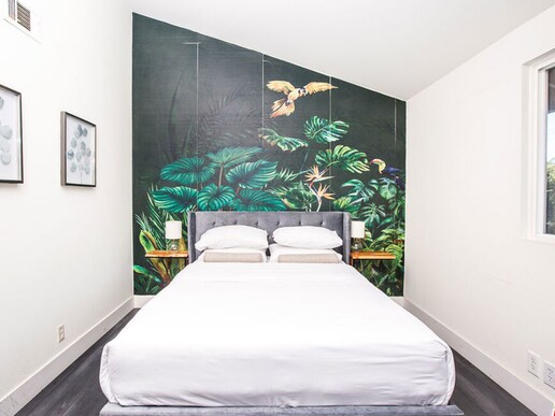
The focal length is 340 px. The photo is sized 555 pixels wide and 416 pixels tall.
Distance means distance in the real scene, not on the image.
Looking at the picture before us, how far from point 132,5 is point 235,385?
3.69 metres

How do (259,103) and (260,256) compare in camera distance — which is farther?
(259,103)

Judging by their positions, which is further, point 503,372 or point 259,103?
point 259,103

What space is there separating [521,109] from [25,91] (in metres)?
2.99

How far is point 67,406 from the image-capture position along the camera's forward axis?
189 cm

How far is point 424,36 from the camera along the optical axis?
2560 millimetres

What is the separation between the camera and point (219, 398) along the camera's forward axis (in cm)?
146

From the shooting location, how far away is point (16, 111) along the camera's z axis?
185cm

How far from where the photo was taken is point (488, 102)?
2.47 meters

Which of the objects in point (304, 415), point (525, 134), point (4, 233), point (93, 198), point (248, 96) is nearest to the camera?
point (304, 415)

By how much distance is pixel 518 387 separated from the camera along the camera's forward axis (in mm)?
2123

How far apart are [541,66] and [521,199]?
0.79 m

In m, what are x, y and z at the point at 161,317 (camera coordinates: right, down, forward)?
(-0.58, 0.55, 1.68)

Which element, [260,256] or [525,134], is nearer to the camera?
[525,134]

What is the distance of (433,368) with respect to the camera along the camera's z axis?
1.53m

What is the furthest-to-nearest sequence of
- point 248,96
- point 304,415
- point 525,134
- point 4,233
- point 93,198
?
point 248,96 > point 93,198 > point 525,134 > point 4,233 > point 304,415

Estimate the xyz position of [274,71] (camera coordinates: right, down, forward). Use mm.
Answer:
(-36, -1451, 3657)

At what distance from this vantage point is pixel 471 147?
2.67 metres

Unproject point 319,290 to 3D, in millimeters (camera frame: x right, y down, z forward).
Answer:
(267, 530, 2215)

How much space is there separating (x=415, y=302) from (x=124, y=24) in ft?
13.4

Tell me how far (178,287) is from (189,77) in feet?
7.80

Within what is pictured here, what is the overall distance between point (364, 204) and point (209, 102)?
1986 mm

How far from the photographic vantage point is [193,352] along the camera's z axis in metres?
1.46
